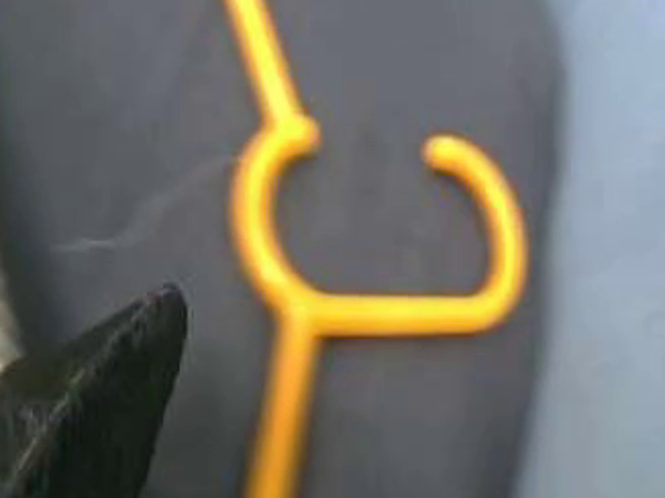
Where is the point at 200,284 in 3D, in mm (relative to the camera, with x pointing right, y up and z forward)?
(-44, -9, 232)

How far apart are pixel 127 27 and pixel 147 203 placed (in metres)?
0.050

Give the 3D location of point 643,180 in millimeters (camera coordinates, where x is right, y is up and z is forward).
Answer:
(114, 19, 235)

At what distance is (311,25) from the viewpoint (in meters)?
0.280

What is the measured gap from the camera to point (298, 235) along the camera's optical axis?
25.0 centimetres

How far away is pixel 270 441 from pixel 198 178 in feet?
0.245

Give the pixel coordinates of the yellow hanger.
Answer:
(274, 294)

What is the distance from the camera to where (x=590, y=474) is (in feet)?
0.677

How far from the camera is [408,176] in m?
0.277

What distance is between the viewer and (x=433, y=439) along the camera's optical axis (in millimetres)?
246

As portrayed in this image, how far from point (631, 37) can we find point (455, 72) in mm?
76

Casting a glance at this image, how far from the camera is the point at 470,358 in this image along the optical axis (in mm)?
259

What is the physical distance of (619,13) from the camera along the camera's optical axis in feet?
0.929

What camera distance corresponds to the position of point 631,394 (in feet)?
0.670
